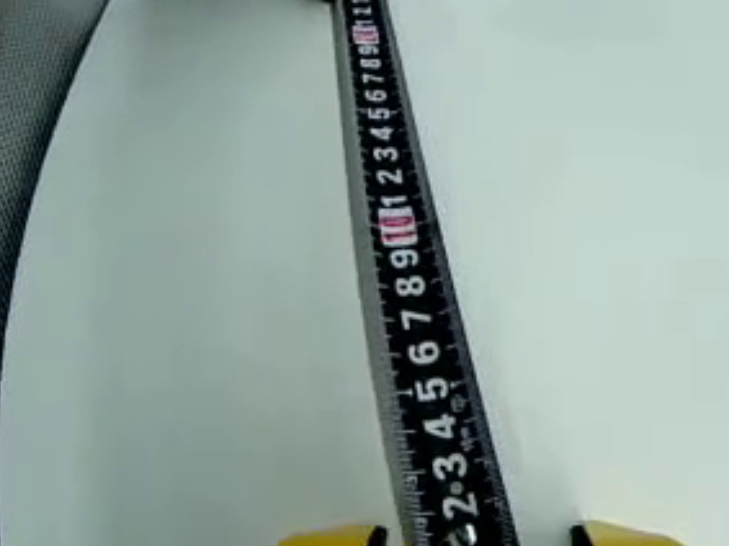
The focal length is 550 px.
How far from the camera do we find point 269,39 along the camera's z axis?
0.24 metres

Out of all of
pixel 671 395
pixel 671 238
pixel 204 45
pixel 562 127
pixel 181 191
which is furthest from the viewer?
pixel 204 45

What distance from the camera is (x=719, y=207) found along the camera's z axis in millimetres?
152

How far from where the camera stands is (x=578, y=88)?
0.19 m

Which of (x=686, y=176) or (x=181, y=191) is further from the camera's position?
(x=181, y=191)

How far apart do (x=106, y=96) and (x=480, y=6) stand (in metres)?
0.19

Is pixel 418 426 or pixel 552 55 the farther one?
pixel 552 55

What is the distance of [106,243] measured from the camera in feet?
0.65

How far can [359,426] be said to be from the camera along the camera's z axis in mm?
146

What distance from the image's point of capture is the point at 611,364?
0.452ft

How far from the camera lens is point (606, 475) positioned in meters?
0.12

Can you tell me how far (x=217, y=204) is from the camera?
7.68 inches

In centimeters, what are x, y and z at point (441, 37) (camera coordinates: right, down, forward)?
(3.0, -10.0, 21.5)

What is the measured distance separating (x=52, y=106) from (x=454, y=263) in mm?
267

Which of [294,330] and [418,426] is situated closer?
[418,426]

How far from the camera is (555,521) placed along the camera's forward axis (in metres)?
0.12

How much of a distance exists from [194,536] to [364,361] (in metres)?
0.07

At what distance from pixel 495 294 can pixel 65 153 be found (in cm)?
21.3

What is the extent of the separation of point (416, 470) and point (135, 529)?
9.0cm

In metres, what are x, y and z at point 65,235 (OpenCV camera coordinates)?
(-0.129, -0.015, 0.208)

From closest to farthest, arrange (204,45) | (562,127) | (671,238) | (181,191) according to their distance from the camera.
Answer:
(671,238) → (562,127) → (181,191) → (204,45)

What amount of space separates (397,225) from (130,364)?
0.10 meters

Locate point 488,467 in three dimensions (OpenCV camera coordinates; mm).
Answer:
(29, 48, 126)
